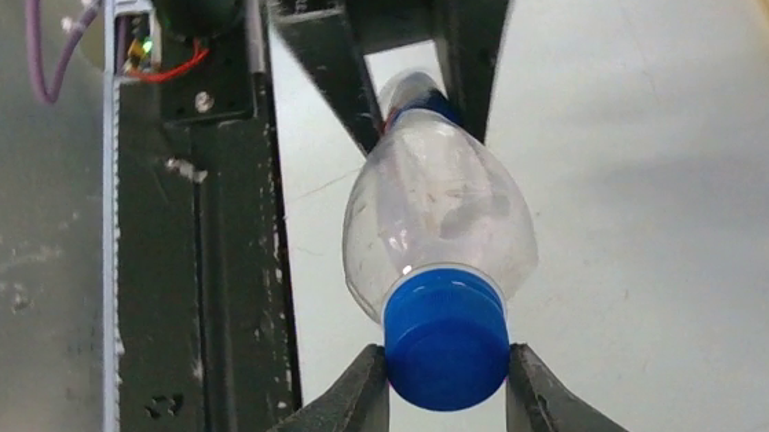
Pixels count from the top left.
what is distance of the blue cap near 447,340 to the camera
approximately 13.0 cm

